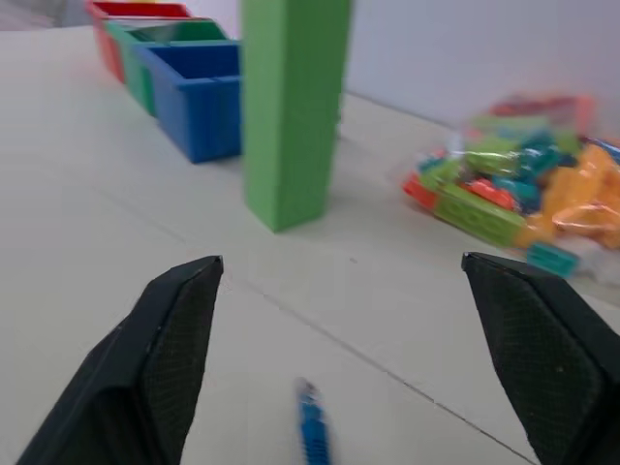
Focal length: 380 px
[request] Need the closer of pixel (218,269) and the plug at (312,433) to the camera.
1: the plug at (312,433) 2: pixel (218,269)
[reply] 2
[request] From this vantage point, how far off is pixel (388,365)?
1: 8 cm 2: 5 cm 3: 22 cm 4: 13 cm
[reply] 3
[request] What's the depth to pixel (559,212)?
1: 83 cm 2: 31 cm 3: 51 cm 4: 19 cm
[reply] 2
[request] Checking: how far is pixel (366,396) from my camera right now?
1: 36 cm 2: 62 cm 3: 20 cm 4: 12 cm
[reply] 3
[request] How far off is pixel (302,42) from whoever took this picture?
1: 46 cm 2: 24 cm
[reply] 2
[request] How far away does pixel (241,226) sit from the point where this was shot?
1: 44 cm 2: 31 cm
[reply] 2
